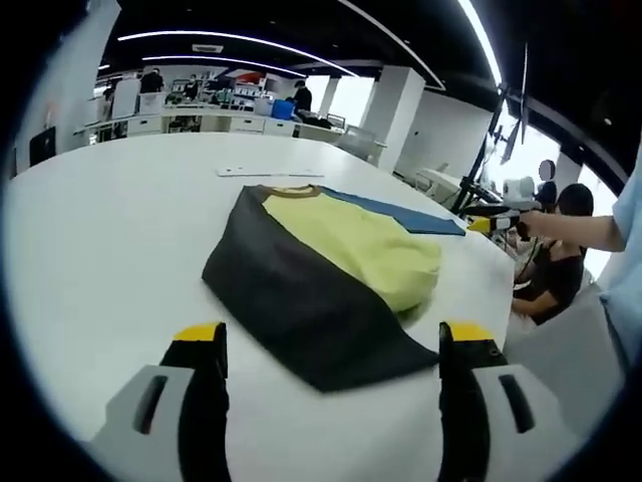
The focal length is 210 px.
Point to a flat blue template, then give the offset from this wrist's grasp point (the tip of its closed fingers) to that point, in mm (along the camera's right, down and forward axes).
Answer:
[401,213], offset (178, -106, 378)

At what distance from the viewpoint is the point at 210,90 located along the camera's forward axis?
3.90 m

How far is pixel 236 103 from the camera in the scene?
4404 mm

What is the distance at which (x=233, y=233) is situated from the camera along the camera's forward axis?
0.774 feet

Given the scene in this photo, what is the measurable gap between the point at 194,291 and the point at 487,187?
1037 millimetres

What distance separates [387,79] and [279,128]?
3149 millimetres

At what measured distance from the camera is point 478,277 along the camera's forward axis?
1.158 feet

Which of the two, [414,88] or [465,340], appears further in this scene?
[414,88]

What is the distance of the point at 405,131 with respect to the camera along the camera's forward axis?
4092 mm

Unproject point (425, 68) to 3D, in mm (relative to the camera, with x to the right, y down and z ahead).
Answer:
(1917, -3363, 2945)

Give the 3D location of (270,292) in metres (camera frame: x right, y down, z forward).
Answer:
(-0.056, 0.052, 0.185)

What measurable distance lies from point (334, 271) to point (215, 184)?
30.6 centimetres

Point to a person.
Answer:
(552, 266)

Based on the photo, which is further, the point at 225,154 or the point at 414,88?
the point at 414,88

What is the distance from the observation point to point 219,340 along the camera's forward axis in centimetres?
8.2

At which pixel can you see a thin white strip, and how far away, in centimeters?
(271, 172), 49.3 centimeters

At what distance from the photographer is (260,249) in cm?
22.9

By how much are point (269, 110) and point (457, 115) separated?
13.712 feet

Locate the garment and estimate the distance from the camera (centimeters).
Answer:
[331, 266], 22.8 centimeters

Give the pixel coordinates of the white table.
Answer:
(110, 251)

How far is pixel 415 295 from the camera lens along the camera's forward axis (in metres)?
0.21

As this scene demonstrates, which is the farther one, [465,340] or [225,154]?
[225,154]
